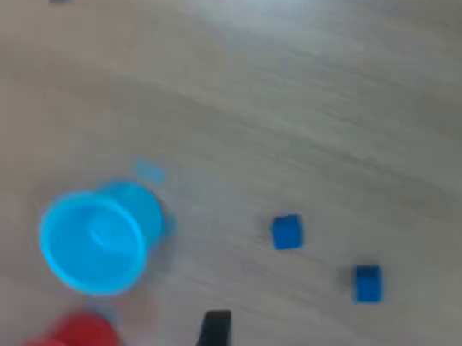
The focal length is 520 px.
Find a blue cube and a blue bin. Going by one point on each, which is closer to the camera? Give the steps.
Blue cube: pixel (286, 229), depth ≈ 49.8 cm
Blue bin: pixel (99, 234), depth ≈ 55.1 cm
Depths: 49.8 < 55.1
Closer: blue cube
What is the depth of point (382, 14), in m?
0.464
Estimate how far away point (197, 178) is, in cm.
52.7
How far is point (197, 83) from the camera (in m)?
0.504
